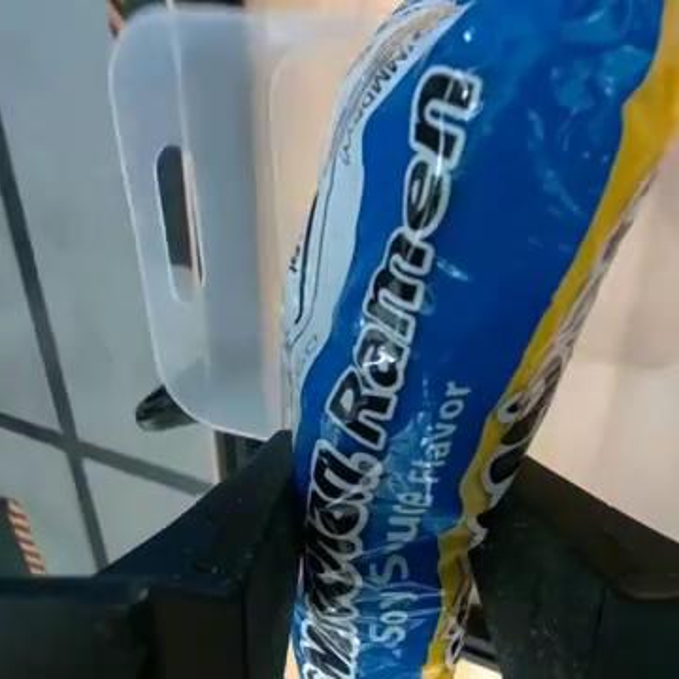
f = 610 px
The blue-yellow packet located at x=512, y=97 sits 6.9 cm from the gripper's fingertips.
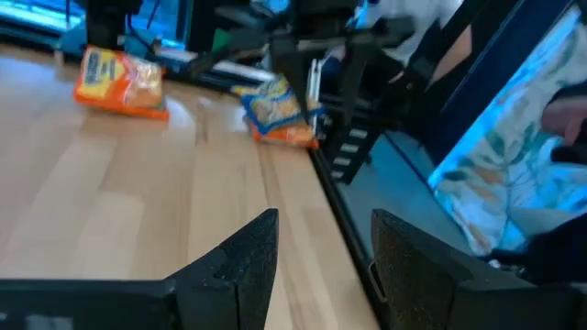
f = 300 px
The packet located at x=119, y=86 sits 42.3 cm from the gripper's fingertips.
